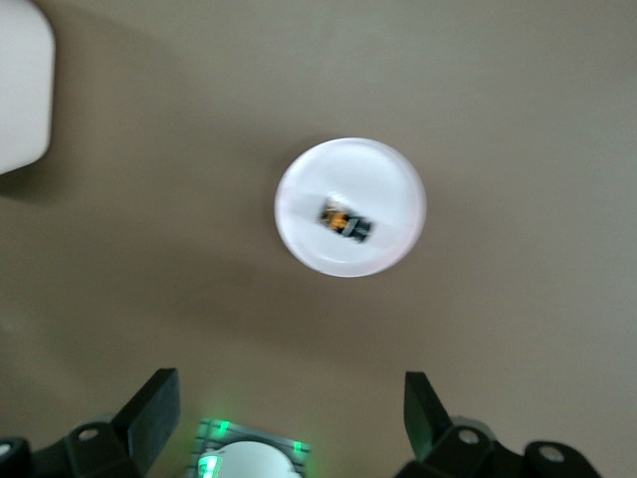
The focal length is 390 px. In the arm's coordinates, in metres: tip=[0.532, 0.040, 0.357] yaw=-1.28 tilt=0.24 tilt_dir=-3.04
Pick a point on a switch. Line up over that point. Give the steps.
Switch: at (345, 220)
Going straight down, the gripper lands at: (322, 191)
Offset right in the picture ≈ 0.030 m
Offset up in the picture ≈ -0.030 m
Picture right, in the arm's axes = (cos(yaw), sin(yaw)) = (cos(-1.28), sin(-1.28)) = (0.287, -0.958)
Picture up, in the arm's axes = (-sin(yaw), cos(yaw)) = (0.958, 0.287)
Move = offset right × picture right + offset up × picture up = 0.030 × (0.287, -0.958) + (-0.030) × (0.958, 0.287) = (-0.020, -0.037) m
Target = tip + move = (0.532, 0.040) + (-0.020, -0.037) = (0.512, 0.003) m
Distance to move = √((-0.020)² + (-0.037)²) = 0.042 m
Already lined up (within 0.02 m)? 0.042 ≥ 0.02, so no
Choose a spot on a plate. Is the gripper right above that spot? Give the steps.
Plate: at (394, 178)
Going straight down, the gripper lands at: (322, 191)
Offset right in the picture ≈ 0.091 m
Offset up in the picture ≈ 0.018 m
Picture right, in the arm's axes = (cos(yaw), sin(yaw)) = (cos(-1.28), sin(-1.28)) = (0.287, -0.958)
Picture up, in the arm's axes = (-sin(yaw), cos(yaw)) = (0.958, 0.287)
Move = offset right × picture right + offset up × picture up = 0.091 × (0.287, -0.958) + 0.018 × (0.958, 0.287) = (0.043, -0.082) m
Target = tip + move = (0.532, 0.040) + (0.043, -0.082) = (0.575, -0.042) m
Distance to move = √(0.043² + (-0.082)²) = 0.093 m
Lined up (within 0.02 m)? 0.093 ≥ 0.02, so no
